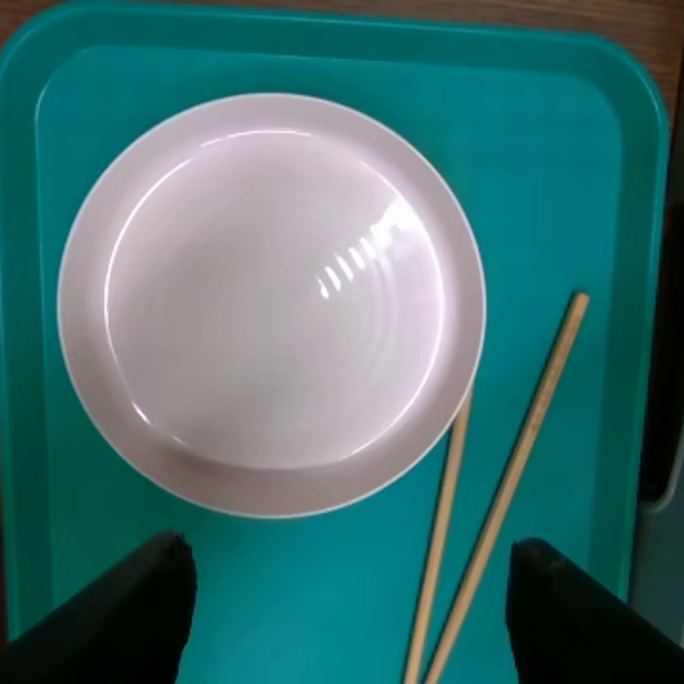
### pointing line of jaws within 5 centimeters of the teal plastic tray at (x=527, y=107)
No

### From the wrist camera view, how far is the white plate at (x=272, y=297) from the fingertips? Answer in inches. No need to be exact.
About 8 inches

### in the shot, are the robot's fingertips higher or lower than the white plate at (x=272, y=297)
Lower

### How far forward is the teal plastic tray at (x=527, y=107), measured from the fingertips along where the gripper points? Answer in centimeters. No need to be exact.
About 24 centimeters

